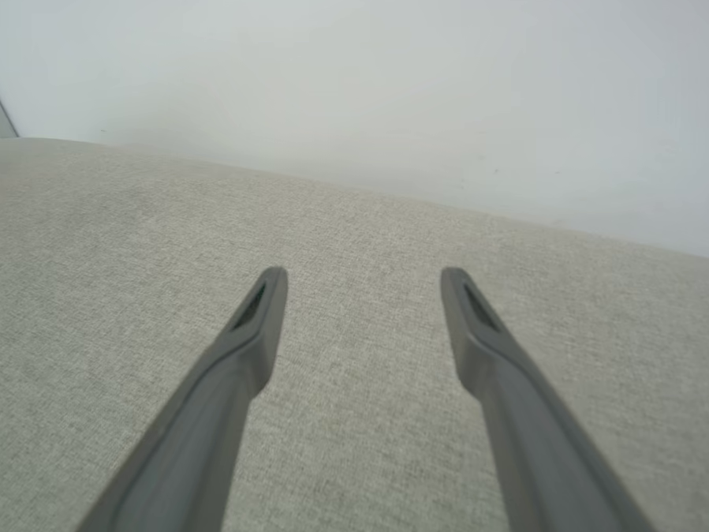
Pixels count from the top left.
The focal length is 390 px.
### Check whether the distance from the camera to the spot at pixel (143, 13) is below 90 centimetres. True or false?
True.

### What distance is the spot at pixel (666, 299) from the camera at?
It's 23.9 centimetres away.

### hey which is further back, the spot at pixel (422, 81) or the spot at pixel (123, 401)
the spot at pixel (422, 81)

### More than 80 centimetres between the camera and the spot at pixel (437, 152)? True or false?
False.

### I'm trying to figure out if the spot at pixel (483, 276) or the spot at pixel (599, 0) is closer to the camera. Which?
The spot at pixel (483, 276), it seems.

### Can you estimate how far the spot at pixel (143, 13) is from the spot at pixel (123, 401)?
Just about 57.9 centimetres.

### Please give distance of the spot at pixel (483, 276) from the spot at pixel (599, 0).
I get 31.5 centimetres.

